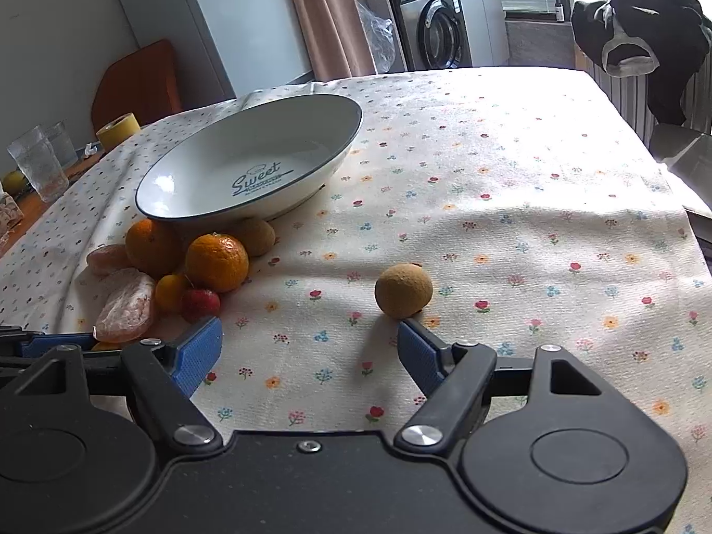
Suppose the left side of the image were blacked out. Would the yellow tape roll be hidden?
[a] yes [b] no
[a] yes

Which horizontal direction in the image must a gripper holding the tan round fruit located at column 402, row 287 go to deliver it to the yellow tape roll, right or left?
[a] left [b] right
[a] left

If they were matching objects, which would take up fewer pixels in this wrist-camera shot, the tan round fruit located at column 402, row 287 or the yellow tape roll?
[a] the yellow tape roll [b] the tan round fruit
[a] the yellow tape roll

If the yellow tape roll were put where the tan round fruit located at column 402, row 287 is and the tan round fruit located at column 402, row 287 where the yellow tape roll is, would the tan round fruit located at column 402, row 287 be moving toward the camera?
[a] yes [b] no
[b] no

